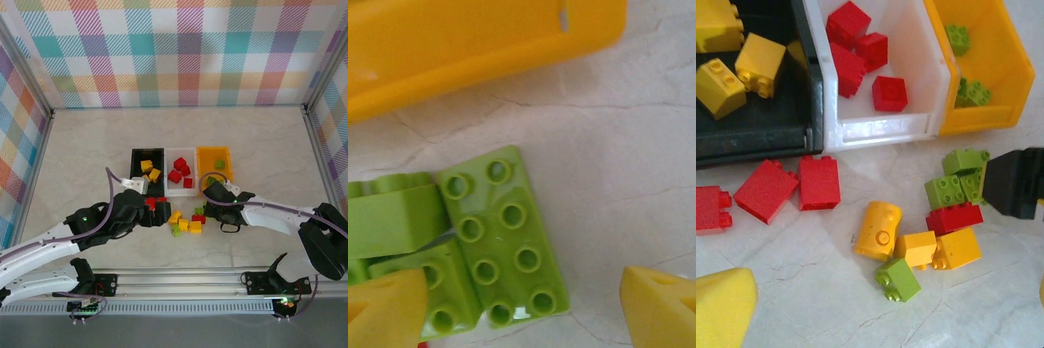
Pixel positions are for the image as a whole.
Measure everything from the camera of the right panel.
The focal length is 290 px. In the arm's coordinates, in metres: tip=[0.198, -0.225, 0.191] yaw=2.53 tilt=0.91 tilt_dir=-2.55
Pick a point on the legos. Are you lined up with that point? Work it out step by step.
Legos: at (765, 190)
Where the gripper would land, going straight down: (812, 285)
Gap right in the picture ≈ -0.047 m
Gap up in the picture ≈ 0.070 m
Picture right, in the arm's axes = (cos(yaw), sin(yaw)) = (cos(2.53), sin(2.53)) = (-0.819, 0.574)
Picture up, in the arm's axes = (-sin(yaw), cos(yaw)) = (-0.574, -0.819)
Move = gap right · picture right + gap up · picture up = -0.047 · (-0.819, 0.574) + 0.070 · (-0.574, -0.819) = (-0.002, -0.084) m
New position = tip + move = (0.198, -0.225) + (-0.002, -0.084) = (0.196, -0.309) m
Length of the move = √((-0.002)² + (-0.084)²) = 0.084 m
Lined up (within 0.02 m)? 0.084 ≥ 0.02, so no
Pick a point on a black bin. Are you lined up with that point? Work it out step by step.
Black bin: at (740, 134)
Where the gripper would land, going straight down: (812, 285)
Gap right in the picture ≈ -0.070 m
Gap up in the picture ≈ 0.107 m
Picture right, in the arm's axes = (cos(yaw), sin(yaw)) = (cos(2.53), sin(2.53)) = (-0.819, 0.574)
Picture up, in the arm's axes = (-sin(yaw), cos(yaw)) = (-0.574, -0.819)
Move = gap right · picture right + gap up · picture up = -0.070 · (-0.819, 0.574) + 0.107 · (-0.574, -0.819) = (-0.004, -0.128) m
New position = tip + move = (0.198, -0.225) + (-0.004, -0.128) = (0.194, -0.353) m
Length of the move = √((-0.004)² + (-0.128)²) = 0.128 m
Lined up (within 0.02 m)? 0.128 ≥ 0.02, so no
